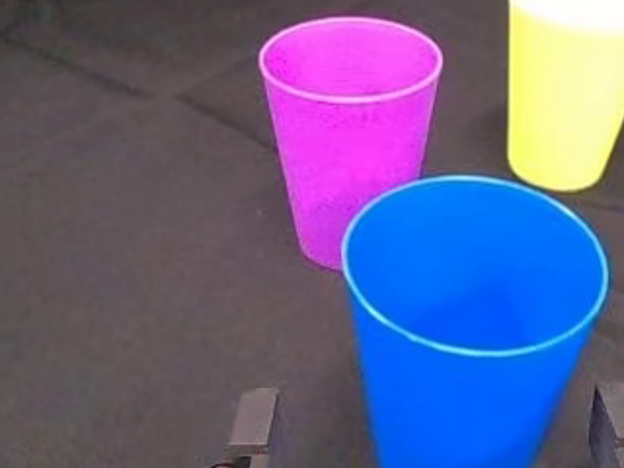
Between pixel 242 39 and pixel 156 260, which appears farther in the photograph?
pixel 242 39

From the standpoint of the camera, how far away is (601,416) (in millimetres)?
170

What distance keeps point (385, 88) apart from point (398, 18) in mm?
203

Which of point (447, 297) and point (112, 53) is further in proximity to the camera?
point (112, 53)

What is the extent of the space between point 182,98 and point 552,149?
0.195 meters

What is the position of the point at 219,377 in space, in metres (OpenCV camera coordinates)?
(-0.030, 0.047, 0.263)

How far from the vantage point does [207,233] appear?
1.054 feet

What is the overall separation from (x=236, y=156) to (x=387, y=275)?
16.6 centimetres

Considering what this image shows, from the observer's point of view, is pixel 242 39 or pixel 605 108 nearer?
pixel 605 108

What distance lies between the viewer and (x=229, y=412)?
252 millimetres

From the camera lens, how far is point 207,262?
307 mm

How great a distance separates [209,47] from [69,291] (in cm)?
20.6

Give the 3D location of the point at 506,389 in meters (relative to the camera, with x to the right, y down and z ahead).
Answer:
(0.042, 0.034, 0.166)

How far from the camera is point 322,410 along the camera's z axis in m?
0.251

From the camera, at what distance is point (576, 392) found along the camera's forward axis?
0.251 meters

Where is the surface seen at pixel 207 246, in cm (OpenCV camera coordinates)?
(-4.1, 0.5, 31.5)

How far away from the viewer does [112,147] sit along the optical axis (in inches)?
14.70

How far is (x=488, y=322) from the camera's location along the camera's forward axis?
0.755ft

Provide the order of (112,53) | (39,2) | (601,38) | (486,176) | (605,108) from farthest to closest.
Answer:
1. (39,2)
2. (112,53)
3. (486,176)
4. (605,108)
5. (601,38)

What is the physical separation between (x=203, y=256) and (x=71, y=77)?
17.7cm

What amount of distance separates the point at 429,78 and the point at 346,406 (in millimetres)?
110

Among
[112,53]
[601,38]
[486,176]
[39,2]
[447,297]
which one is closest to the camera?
[447,297]

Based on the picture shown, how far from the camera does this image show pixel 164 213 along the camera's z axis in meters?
0.331
